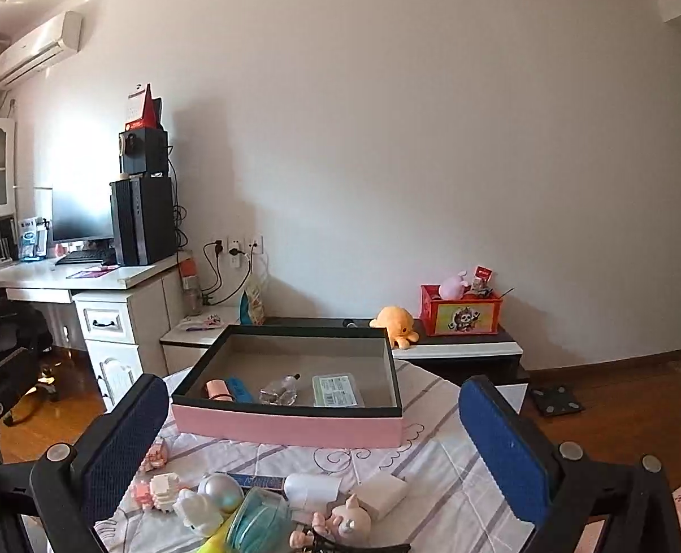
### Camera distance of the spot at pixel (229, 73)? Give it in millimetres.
The depth is 1409 millimetres.

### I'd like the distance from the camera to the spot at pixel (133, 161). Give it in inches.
Around 48.1 inches.

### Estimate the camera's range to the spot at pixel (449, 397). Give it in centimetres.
I'd estimate 47.1 centimetres.

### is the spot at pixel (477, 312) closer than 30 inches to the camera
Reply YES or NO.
NO

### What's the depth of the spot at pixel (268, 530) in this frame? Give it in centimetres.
Somewhere near 22.8 centimetres.

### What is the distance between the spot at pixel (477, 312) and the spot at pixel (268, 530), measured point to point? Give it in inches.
The distance is about 52.4 inches.

